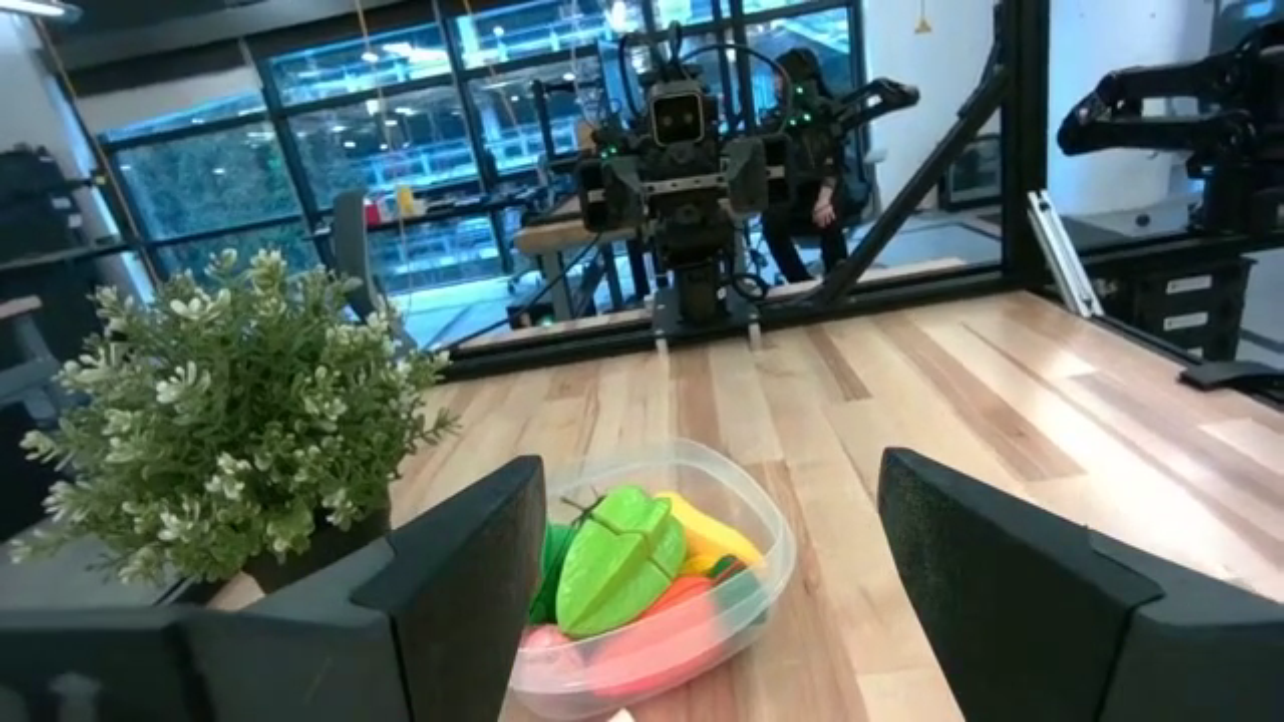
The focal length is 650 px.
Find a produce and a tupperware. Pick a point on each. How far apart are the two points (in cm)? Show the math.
Produce: pixel (626, 554), depth ≈ 29.8 cm
Tupperware: pixel (594, 674), depth ≈ 28.1 cm
Offset in the image plane ≈ 4.9 cm
Depth offset = 29.8 − 28.1 = 1.7 cm
Total distance = √(offset in the image plane² + depth offset²) = √(4.9² + 1.7²) = 5.2 cm
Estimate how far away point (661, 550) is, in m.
0.309
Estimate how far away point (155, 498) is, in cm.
28.9
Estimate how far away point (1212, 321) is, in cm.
72.8
